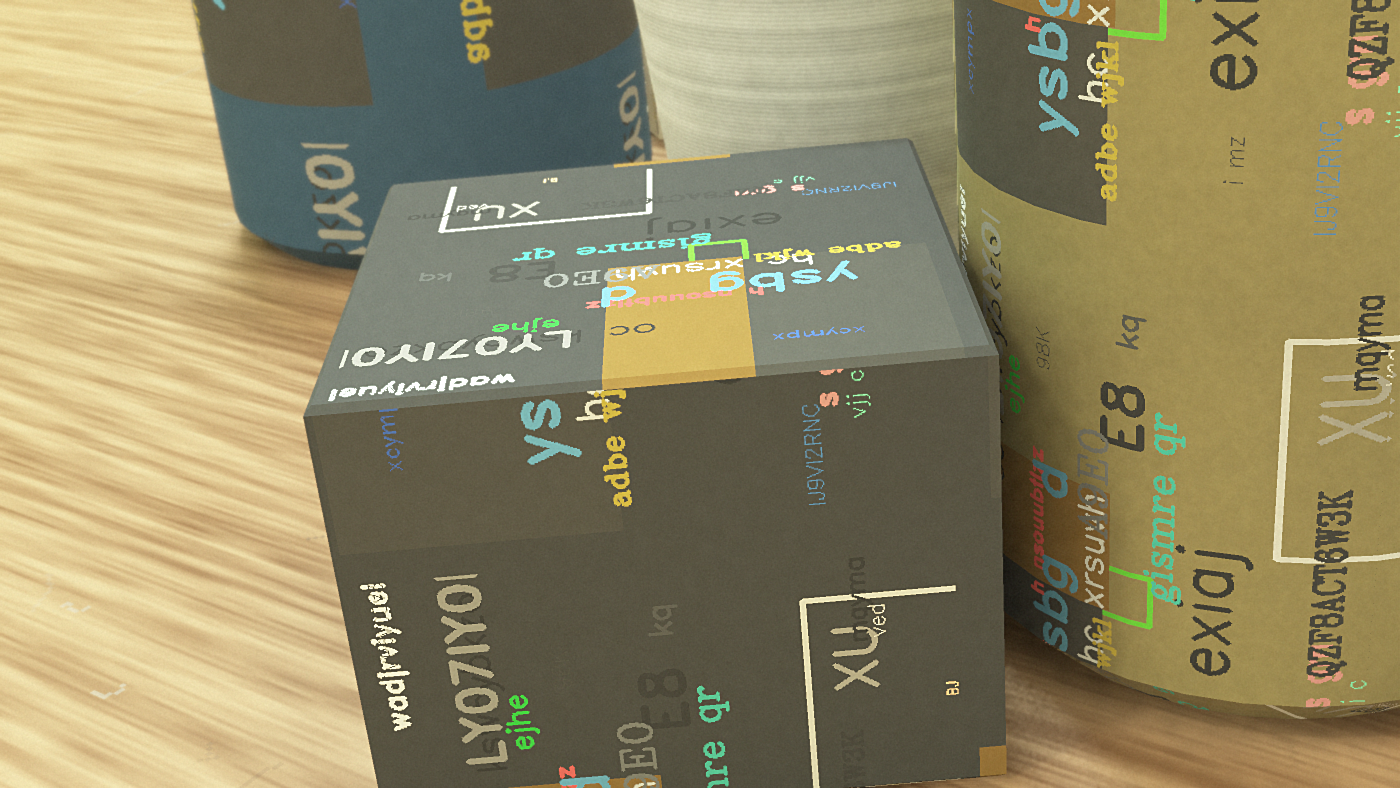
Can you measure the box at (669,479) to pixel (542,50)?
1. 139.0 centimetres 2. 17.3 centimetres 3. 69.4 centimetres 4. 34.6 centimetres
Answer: 2. 17.3 centimetres
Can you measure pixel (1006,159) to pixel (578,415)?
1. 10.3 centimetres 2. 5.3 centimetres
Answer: 2. 5.3 centimetres
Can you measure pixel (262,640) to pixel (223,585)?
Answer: 1.7 centimetres
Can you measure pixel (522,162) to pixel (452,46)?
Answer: 2.6 centimetres
